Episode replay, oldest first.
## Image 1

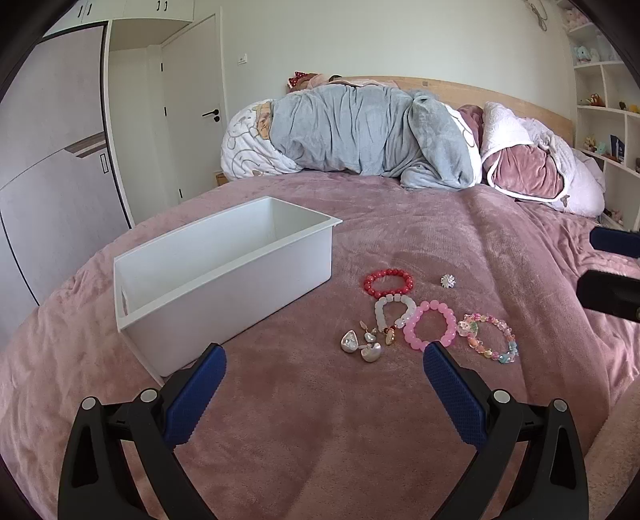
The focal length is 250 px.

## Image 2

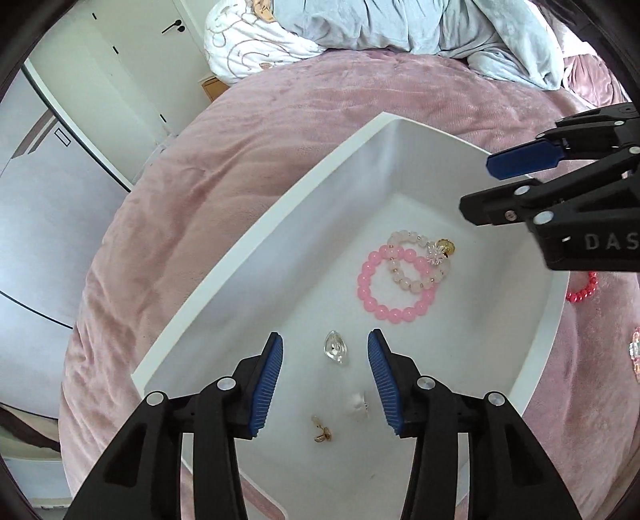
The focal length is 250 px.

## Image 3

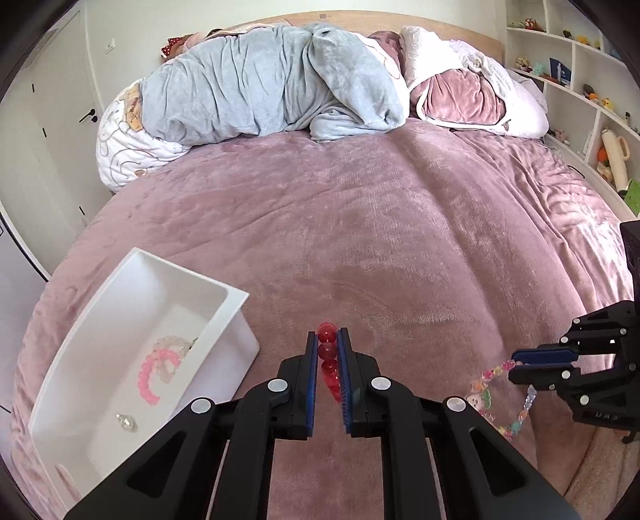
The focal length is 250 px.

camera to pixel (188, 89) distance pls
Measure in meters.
0.50 meters

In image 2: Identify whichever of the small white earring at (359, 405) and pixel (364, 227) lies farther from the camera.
Pixel (364, 227)

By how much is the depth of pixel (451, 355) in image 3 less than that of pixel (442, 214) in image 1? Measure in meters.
0.32 meters

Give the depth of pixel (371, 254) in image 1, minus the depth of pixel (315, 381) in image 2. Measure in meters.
0.22 meters

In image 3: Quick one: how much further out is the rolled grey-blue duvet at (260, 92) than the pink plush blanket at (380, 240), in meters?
0.27 meters

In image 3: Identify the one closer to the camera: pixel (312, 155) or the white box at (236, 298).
The white box at (236, 298)

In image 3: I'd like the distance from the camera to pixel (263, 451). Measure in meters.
0.05 meters

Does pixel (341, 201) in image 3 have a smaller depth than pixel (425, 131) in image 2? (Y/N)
N

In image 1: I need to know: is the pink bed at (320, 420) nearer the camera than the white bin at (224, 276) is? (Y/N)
Y

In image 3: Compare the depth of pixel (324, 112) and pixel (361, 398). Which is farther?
Pixel (324, 112)

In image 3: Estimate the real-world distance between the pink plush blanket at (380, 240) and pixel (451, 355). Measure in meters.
0.16 meters

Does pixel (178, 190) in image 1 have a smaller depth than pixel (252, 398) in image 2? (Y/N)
N

